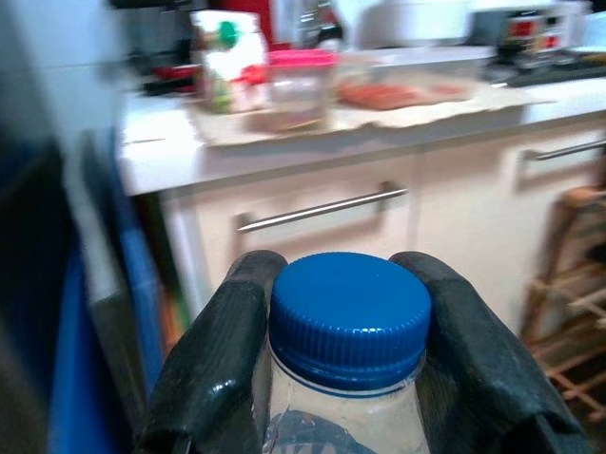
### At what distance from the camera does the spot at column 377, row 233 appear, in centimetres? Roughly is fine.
The depth is 50 centimetres.

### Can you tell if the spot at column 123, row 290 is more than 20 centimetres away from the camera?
Yes.

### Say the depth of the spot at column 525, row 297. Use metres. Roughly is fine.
0.75 metres from the camera.

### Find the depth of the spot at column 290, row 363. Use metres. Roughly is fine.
Approximately 0.07 metres.

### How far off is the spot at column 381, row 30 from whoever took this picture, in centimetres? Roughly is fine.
It's 86 centimetres away.

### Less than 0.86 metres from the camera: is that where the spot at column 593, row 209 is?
Yes.

